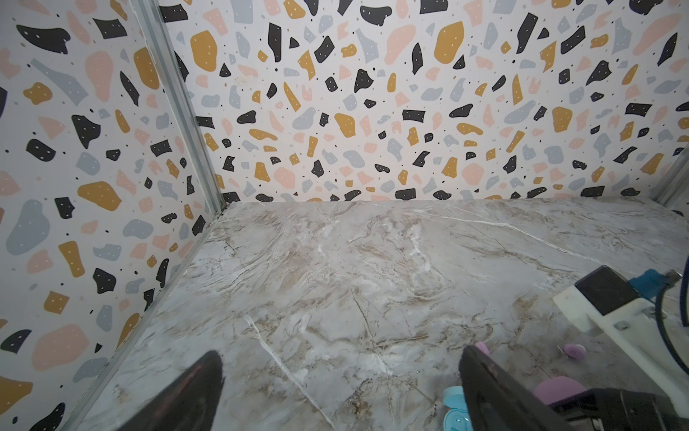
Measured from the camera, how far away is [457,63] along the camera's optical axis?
50.5cm

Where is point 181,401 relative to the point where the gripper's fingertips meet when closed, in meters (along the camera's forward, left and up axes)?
(-0.023, 0.046, 0.003)

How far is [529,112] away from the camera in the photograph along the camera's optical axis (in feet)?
1.81

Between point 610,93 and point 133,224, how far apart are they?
1007 millimetres

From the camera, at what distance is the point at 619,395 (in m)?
0.15

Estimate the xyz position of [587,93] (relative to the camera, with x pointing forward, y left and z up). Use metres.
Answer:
(0.527, -0.541, 0.273)

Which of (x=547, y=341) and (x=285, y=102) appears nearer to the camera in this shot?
(x=547, y=341)

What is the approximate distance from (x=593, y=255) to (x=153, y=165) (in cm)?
89.0

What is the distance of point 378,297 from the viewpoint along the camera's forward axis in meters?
0.41

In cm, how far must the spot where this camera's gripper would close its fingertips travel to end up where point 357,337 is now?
28.4

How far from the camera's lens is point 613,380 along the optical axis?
30.3 centimetres

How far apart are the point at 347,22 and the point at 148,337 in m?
0.62

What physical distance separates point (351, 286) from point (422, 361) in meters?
0.16

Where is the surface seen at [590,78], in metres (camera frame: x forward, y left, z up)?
(0.512, -0.531, 0.294)

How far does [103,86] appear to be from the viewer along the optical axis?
390 mm

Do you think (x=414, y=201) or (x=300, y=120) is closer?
(x=300, y=120)

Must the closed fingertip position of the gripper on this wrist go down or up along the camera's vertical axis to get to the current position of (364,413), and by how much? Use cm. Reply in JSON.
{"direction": "down", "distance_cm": 15.5}

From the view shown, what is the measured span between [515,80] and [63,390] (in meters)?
0.93

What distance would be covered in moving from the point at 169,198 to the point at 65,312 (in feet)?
0.84

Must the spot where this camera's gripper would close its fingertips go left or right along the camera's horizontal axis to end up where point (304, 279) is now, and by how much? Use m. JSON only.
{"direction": "left", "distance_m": 0.064}

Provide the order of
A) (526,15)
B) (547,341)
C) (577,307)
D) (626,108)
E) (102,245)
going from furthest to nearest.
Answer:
(626,108) > (526,15) > (102,245) > (547,341) > (577,307)

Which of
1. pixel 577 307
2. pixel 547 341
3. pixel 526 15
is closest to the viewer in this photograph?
pixel 577 307

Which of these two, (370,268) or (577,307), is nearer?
(577,307)

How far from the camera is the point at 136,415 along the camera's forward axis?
0.215ft

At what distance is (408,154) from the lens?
0.61 metres

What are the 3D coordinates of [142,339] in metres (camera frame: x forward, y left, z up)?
(0.366, 0.300, -0.159)

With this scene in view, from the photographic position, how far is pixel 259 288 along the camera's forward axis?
1.430 feet
